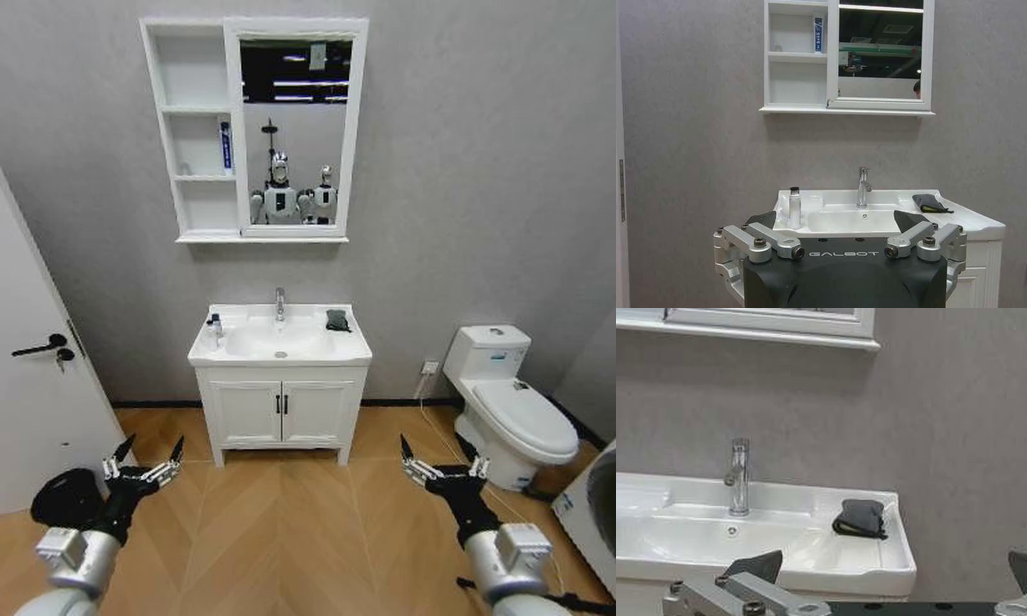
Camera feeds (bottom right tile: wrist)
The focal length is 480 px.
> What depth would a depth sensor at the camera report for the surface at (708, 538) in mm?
1180 millimeters
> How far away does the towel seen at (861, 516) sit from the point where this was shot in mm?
1124 millimeters
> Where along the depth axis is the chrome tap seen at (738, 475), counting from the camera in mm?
1195 millimeters
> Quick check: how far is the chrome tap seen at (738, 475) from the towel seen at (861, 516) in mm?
316 millimeters
